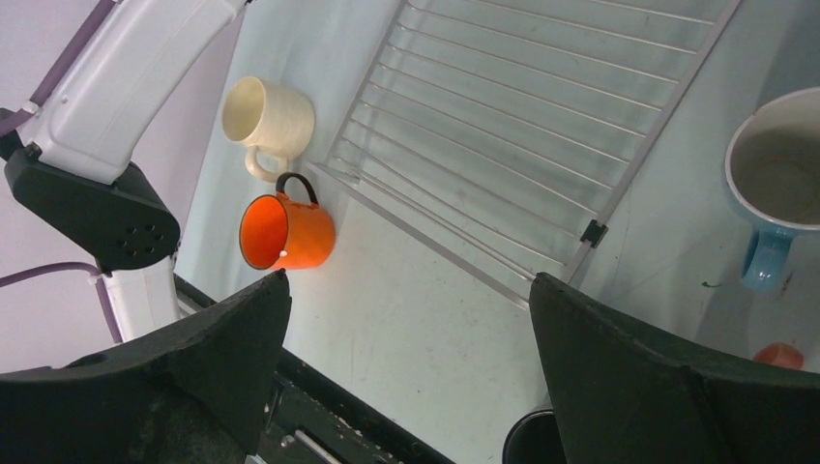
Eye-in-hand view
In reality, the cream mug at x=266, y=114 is twelve centimetres wide.
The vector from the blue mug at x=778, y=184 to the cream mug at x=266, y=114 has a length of fifty-two centimetres.
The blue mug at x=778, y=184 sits thirty-one centimetres from the camera.
